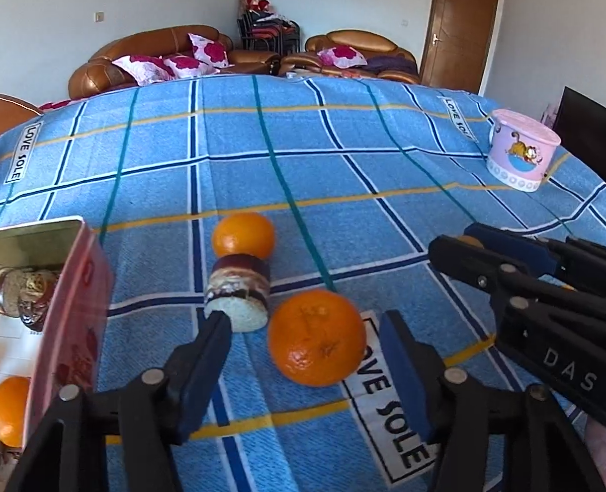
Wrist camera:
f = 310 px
Comparing pixel (307, 88) with pixel (312, 238), the nearer to the camera is pixel (312, 238).
In camera coordinates, pixel (447, 43) has a depth of 118.7 inches.
In camera coordinates, pixel (399, 164) has a depth of 12.3 inches.
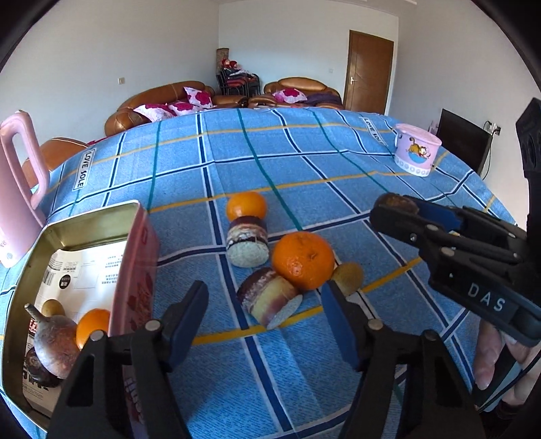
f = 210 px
Comparing pixel (120, 253) with pixel (419, 148), the nearer to the camera is pixel (120, 253).
In camera coordinates, pixel (182, 183) has a depth of 10.0 inches.
In camera coordinates, pixel (140, 116) has a depth of 65.9 inches.
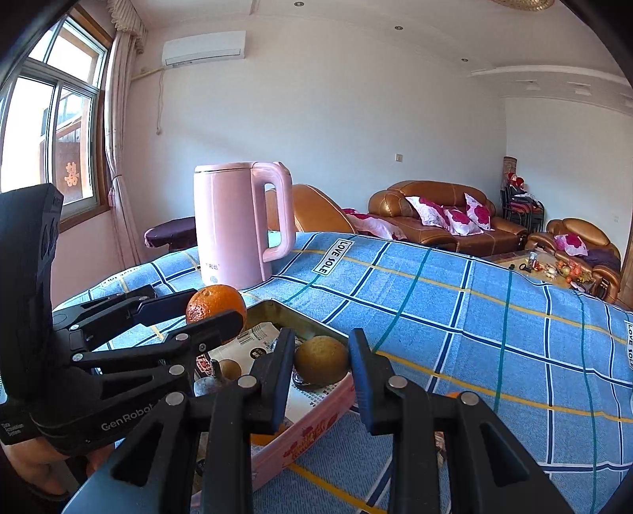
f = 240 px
Comparing pixel (121, 229) with pixel (357, 343), the nearer to the camera is pixel (357, 343).
In camera coordinates, pixel (333, 288) has a depth of 15.2 inches.
In camera coordinates, pixel (351, 166) has a depth of 93.0 inches.
